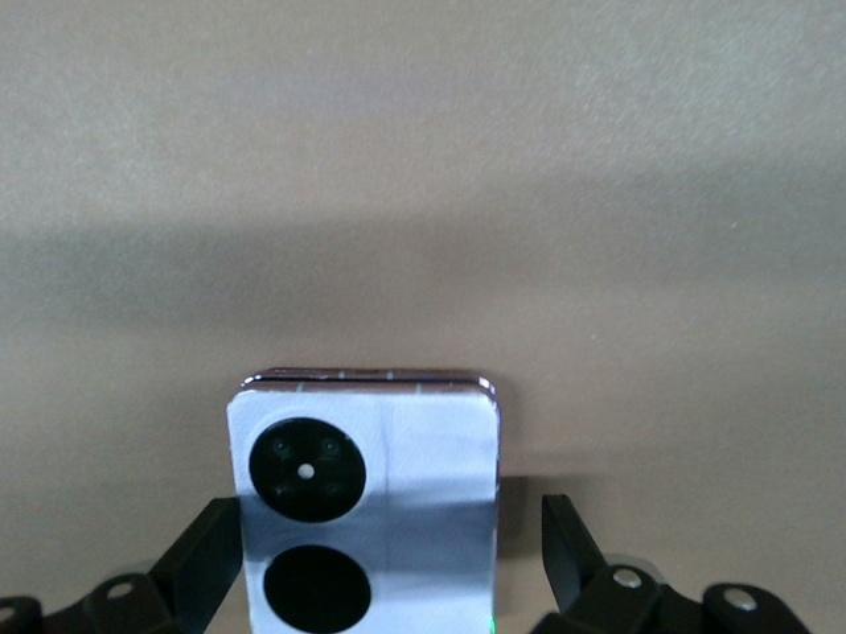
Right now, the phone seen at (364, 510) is 2.5 cm from the gripper tips.
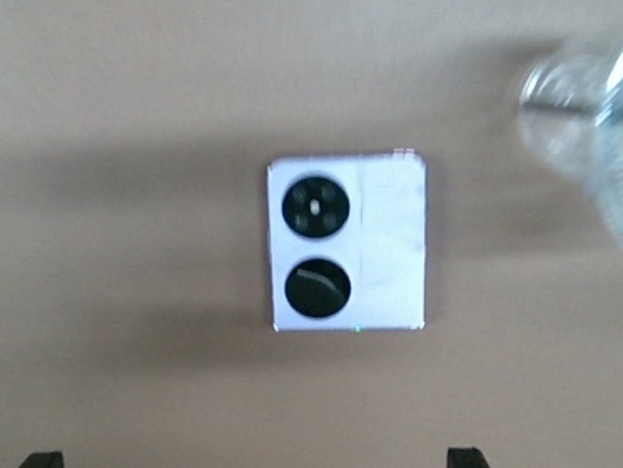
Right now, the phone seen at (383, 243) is 16.2 cm from the gripper tips.
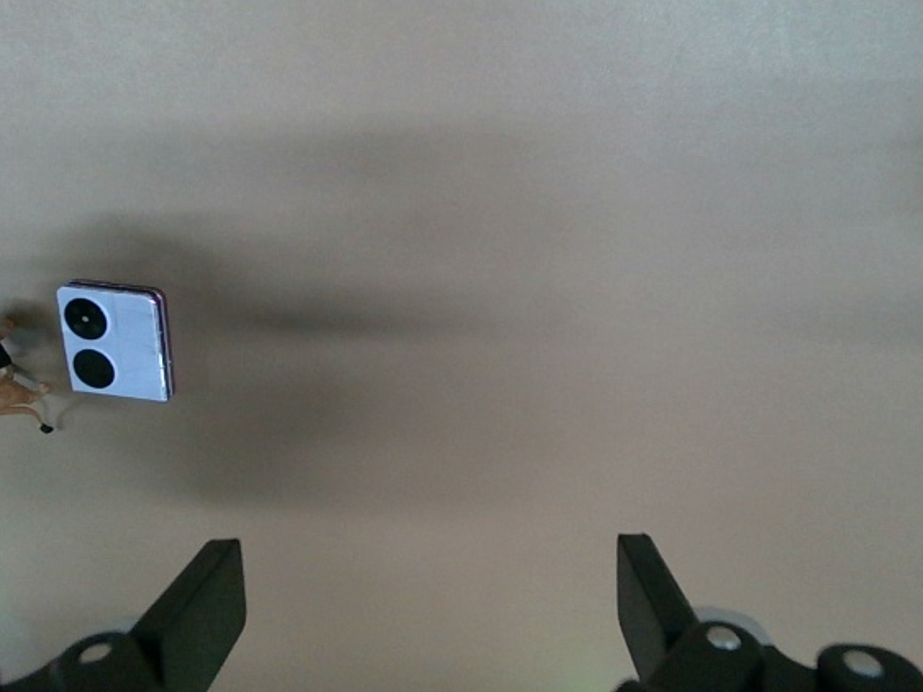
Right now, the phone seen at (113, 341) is 38.4 cm from the gripper tips.
